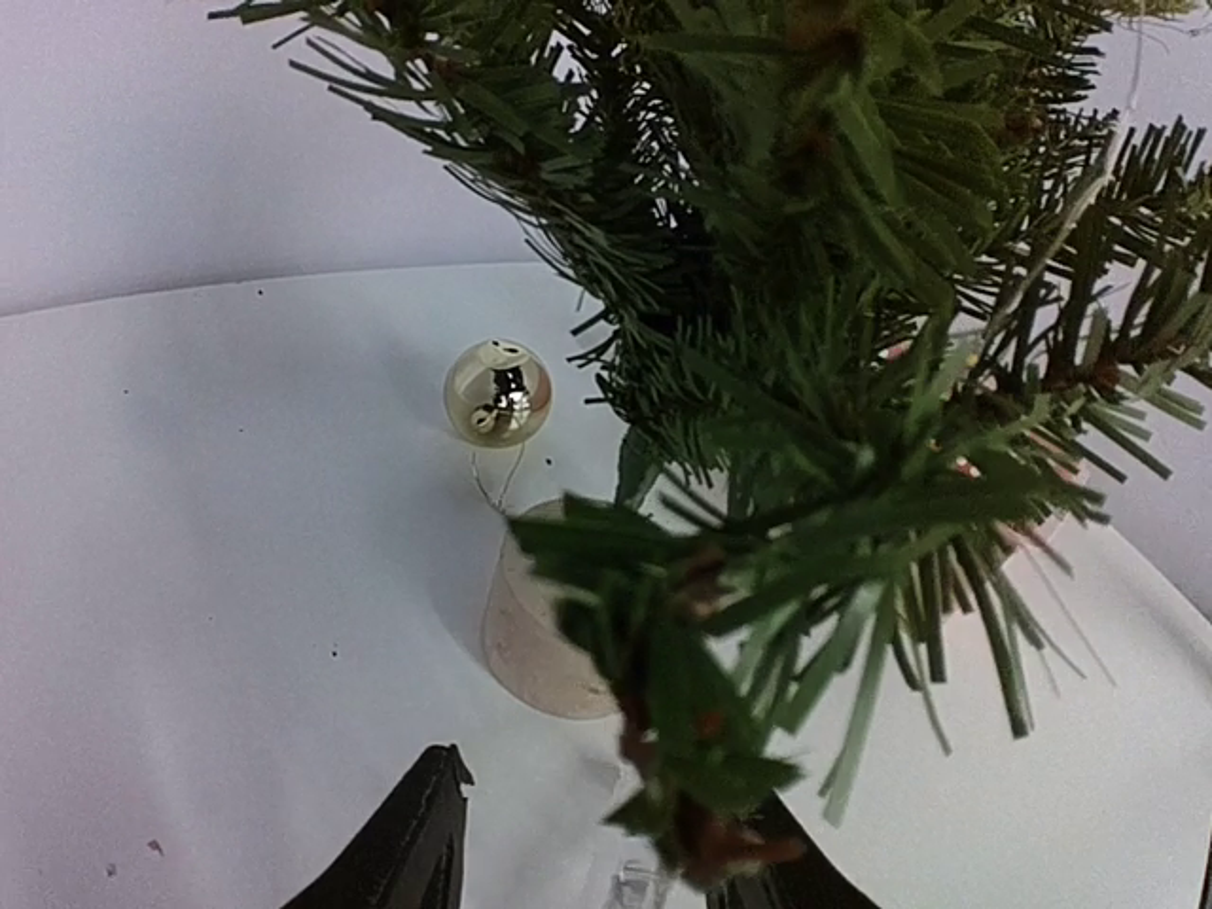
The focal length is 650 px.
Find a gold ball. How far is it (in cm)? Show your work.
Pixel: (499, 392)
Endpoints: (498, 339), (498, 449)
Apparent size = 449 - 339 = 110 px
Real size ≈ 5.7 cm
Depth = focal length · real size / apparent size = 650 · 5.7 / 110 = 33.7 cm
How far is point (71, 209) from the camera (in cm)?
31.6
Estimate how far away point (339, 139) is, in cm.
41.7
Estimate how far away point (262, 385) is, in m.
0.332
